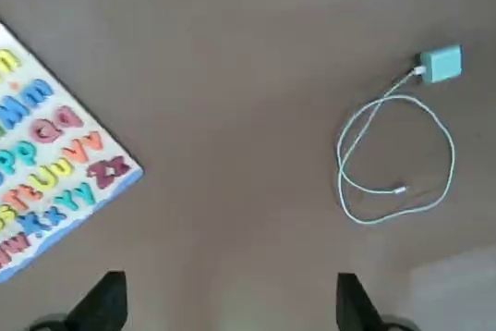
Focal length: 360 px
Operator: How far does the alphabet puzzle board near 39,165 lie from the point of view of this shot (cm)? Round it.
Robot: 49cm
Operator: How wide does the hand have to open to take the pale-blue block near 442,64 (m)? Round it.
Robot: 0.05m
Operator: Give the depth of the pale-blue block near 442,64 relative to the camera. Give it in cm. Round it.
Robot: 48cm
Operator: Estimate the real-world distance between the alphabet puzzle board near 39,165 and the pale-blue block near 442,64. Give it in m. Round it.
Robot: 0.57m
